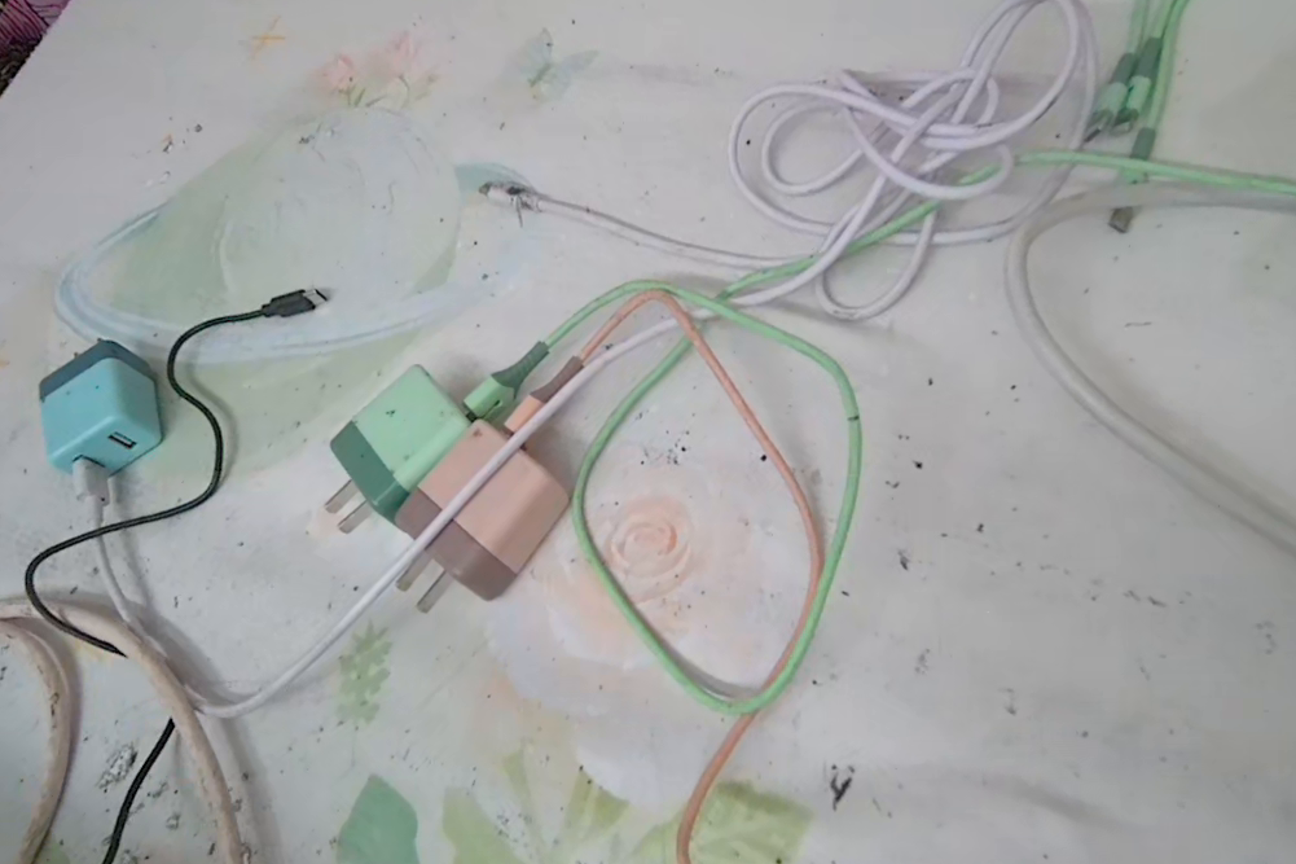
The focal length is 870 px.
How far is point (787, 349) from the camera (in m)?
0.31
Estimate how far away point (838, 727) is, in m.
0.26
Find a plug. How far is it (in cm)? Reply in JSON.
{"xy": [104, 393], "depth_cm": 37.4}
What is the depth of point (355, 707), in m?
0.31
